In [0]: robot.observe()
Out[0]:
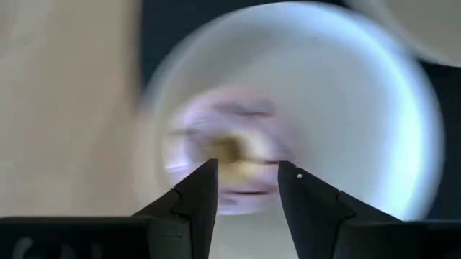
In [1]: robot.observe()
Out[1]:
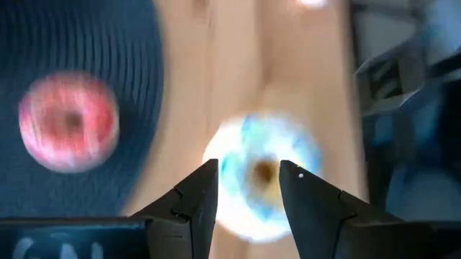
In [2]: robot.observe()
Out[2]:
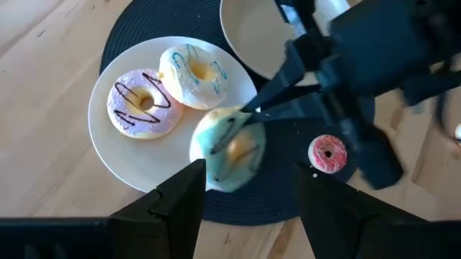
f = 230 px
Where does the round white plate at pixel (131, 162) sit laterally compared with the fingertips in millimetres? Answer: left: 125
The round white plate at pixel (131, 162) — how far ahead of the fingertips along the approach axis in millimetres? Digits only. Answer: 137
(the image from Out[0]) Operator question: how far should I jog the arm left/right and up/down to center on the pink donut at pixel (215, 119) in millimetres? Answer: left: 22, then up: 8
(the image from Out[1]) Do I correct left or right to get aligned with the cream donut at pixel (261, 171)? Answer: right
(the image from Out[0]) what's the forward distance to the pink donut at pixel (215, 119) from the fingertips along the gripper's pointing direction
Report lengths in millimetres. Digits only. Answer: 59
